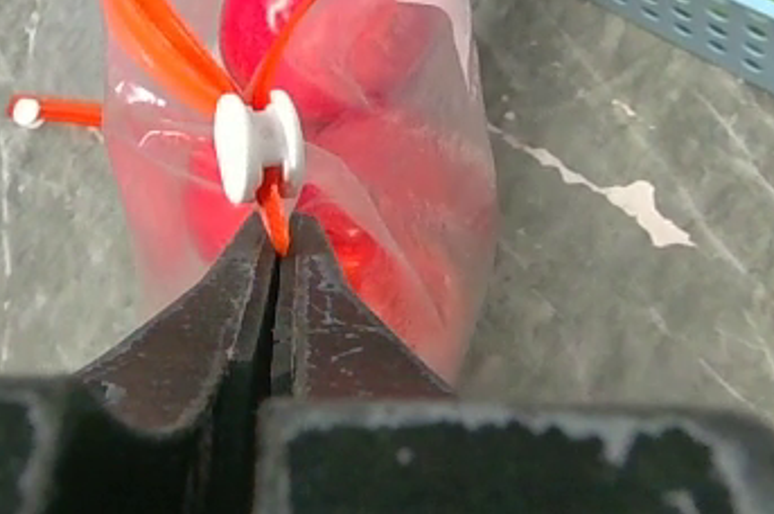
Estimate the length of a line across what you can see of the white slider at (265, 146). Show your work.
Actual span ~ 1.3 cm
Endpoints: (217, 149), (303, 145)
Apparent span = sqrt((303 - 217)**2 + (149 - 145)**2) = 86 px
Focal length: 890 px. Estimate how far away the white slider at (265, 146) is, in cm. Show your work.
Distance = focal length * actual span / apparent span = 890 * 1.3 / 86 = 13.5 cm
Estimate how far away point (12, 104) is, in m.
0.488
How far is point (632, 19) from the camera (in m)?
0.377
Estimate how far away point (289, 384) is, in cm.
8.3
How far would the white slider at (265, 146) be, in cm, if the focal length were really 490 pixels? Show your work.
Distance = focal length * actual span / apparent span = 490 * 1.3 / 86 = 7.4 cm
